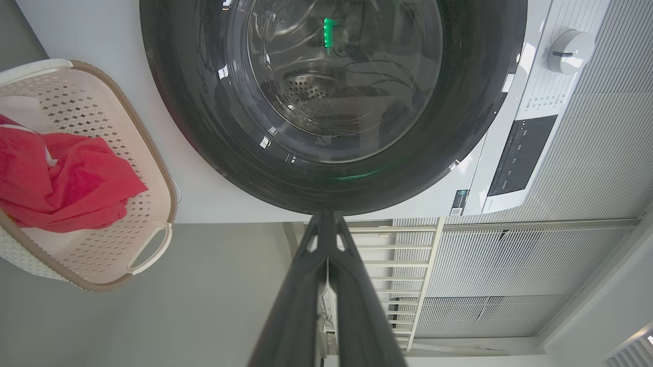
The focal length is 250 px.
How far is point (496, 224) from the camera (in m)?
1.516
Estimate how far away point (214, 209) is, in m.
0.514
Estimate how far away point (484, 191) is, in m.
0.469
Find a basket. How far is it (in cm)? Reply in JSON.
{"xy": [152, 152], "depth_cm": 42.6}
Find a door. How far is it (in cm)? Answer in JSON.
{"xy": [204, 132], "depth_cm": 36.9}
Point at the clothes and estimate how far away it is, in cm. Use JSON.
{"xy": [66, 189], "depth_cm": 30.4}
